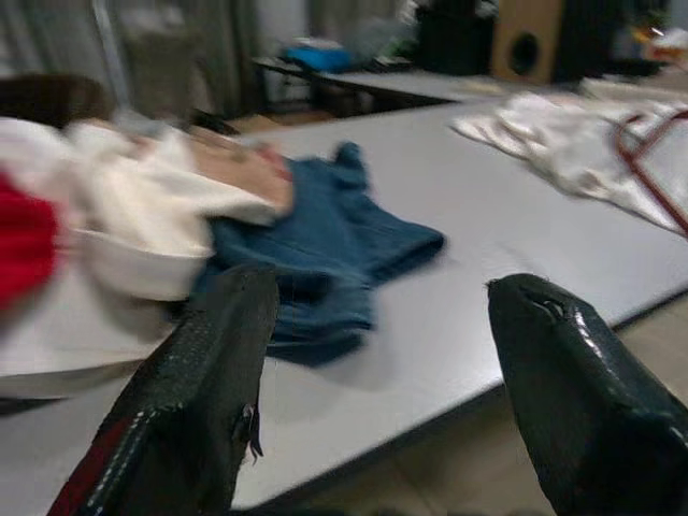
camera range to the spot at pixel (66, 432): 21.7 centimetres
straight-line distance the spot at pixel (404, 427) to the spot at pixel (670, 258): 30.8 centimetres
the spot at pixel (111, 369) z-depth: 23.0 centimetres
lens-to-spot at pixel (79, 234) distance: 22.5 centimetres
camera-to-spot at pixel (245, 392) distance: 7.9 centimetres
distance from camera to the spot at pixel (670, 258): 37.6 centimetres
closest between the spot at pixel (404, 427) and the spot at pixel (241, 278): the spot at pixel (241, 278)
